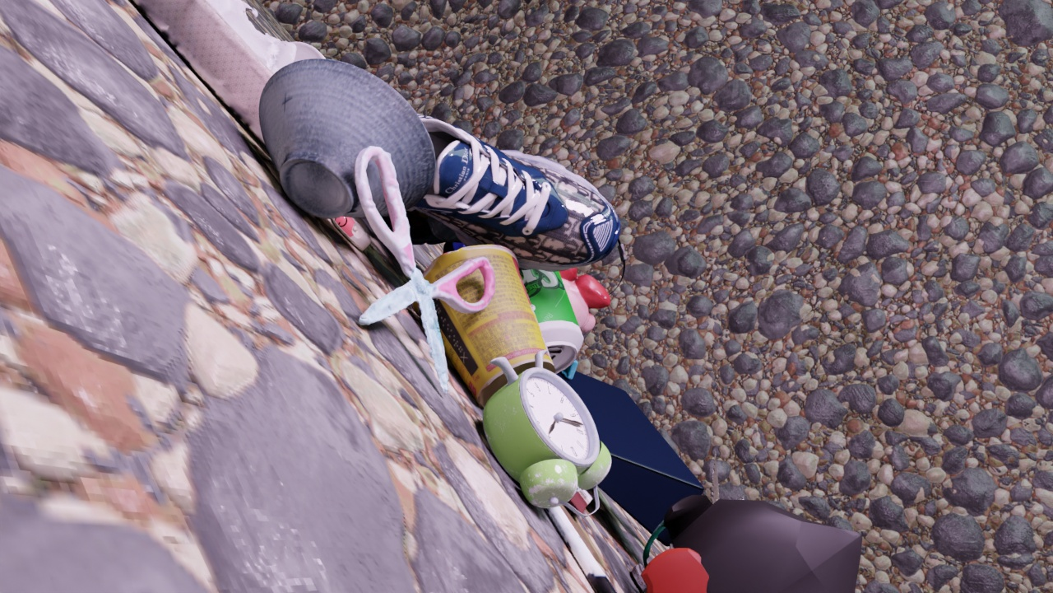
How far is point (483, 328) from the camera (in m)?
0.576
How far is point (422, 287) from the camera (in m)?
0.511
